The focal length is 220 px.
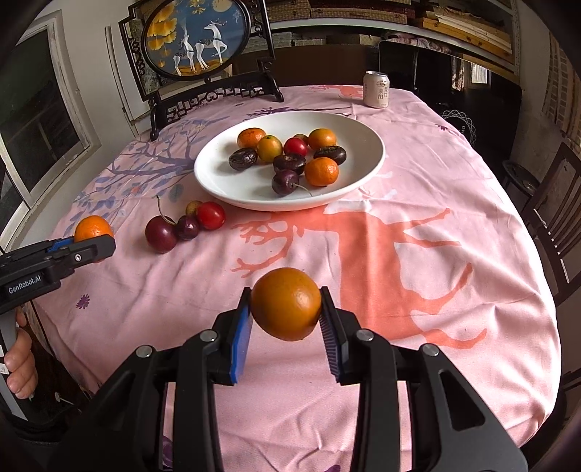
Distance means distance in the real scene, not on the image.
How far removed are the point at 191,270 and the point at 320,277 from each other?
0.404 feet

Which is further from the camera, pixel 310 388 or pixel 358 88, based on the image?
pixel 358 88

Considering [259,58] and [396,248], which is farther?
[259,58]

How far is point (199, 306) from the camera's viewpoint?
0.18m

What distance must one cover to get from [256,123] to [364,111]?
0.25 meters

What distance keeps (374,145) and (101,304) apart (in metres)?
0.39

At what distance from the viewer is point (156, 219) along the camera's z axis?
21.1cm

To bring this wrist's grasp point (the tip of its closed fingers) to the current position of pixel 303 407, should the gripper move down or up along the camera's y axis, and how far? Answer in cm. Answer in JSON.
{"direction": "down", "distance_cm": 7.2}

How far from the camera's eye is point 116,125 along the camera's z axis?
1.01 meters

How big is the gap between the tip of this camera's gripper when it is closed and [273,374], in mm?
57

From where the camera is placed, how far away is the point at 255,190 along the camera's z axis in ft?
0.85

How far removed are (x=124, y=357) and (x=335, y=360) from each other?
0.19 m

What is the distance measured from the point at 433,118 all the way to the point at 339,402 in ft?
1.79

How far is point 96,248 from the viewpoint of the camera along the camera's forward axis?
12.8 centimetres

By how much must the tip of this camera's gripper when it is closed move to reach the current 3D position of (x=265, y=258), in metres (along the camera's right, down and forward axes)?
(-0.021, -0.017, 0.075)

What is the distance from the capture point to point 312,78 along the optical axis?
996 mm

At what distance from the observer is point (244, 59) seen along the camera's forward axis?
3.298 feet

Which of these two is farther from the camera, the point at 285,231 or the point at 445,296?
the point at 285,231

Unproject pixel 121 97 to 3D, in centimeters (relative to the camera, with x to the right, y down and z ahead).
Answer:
(-110.7, -93.0, 95.1)

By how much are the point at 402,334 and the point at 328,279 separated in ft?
0.25

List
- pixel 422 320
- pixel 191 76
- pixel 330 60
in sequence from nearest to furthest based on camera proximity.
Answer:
pixel 422 320
pixel 191 76
pixel 330 60

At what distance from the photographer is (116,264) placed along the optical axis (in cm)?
21.9

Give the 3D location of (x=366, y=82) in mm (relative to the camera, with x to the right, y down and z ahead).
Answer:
(187, -364, 410)

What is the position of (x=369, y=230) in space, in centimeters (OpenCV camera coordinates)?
(8.0, -0.6, 20.6)

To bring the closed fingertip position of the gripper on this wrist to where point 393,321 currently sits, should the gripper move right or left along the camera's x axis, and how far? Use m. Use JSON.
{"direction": "right", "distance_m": 0.080}

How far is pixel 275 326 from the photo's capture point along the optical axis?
0.10m

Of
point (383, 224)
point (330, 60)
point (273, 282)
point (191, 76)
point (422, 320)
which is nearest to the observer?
point (273, 282)
